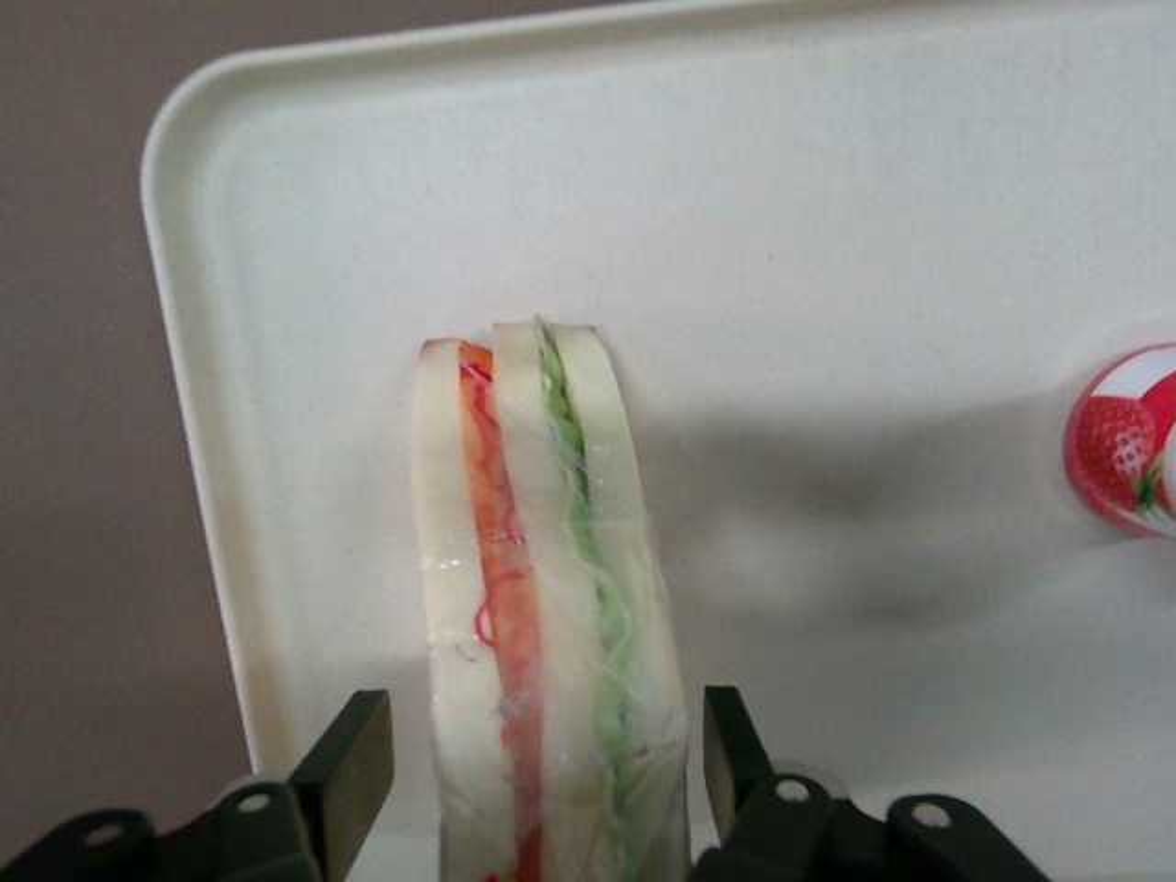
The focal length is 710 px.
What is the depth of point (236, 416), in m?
0.194
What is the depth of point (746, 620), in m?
0.200
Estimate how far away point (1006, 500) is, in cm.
19.2
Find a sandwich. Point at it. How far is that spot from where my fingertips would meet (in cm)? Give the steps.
Where the fingertips would meet: at (540, 680), depth ≈ 16.3 cm
Sandwich: at (544, 607), depth ≈ 13.0 cm
Forward = object depth - fingertip depth = 13.0 - 16.3 = -3.3 cm
Right of the fingertips ≈ 0.3 cm
Down from the fingertips ≈ -2.4 cm
Total distance = √(forward² + right² + down²) = √((-3.3)² + 0.3² + (-2.4)²) = 4.1 cm
